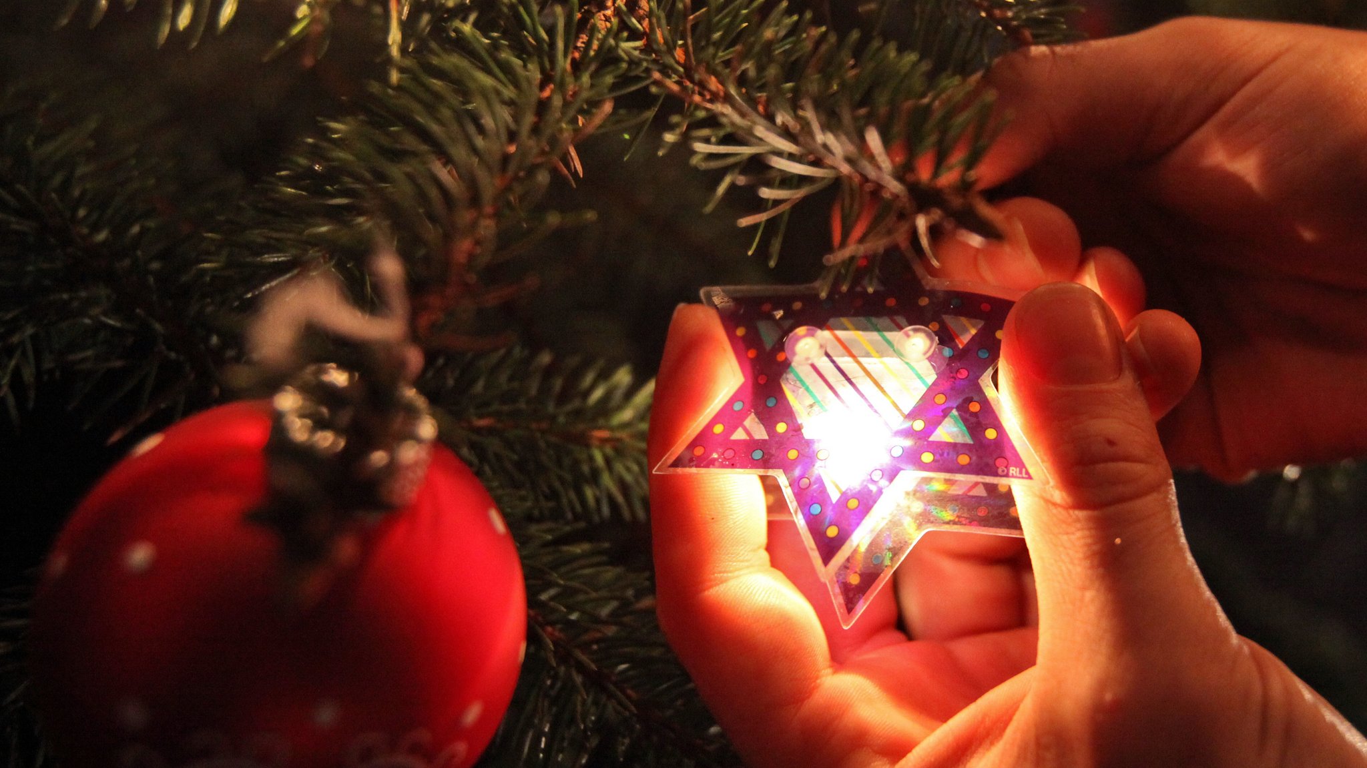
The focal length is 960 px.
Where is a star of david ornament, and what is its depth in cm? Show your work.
Pixel: (867, 418)
Opposite edges: (703, 301), (1014, 503)
Span in the image = √((1014 - 703)² + (503 - 301)²) = 371 px
Real span ≈ 6.5 cm
Distance from the camera = focal length × real span / span in the image = 960 × 6.5 / 371 = 16.8 cm
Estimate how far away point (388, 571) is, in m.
0.106
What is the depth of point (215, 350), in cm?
15.9
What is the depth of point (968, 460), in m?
0.159
